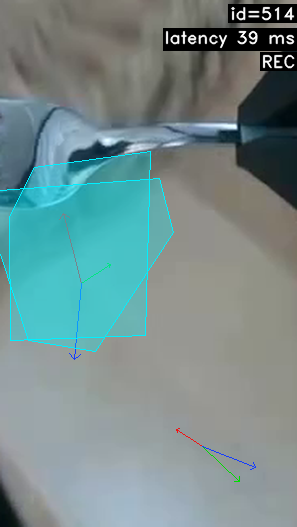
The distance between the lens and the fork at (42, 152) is 12.0 centimetres.
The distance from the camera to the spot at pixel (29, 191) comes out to 12.3 centimetres.
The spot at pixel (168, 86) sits 16.9 centimetres from the camera.
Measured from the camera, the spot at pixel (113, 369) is 15.3 centimetres away.
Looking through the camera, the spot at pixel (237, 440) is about 14.2 centimetres away.
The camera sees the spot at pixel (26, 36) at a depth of 18.2 centimetres.
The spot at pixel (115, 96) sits 16.9 centimetres from the camera.
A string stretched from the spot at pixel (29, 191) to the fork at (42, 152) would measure 1.0 centimetres.
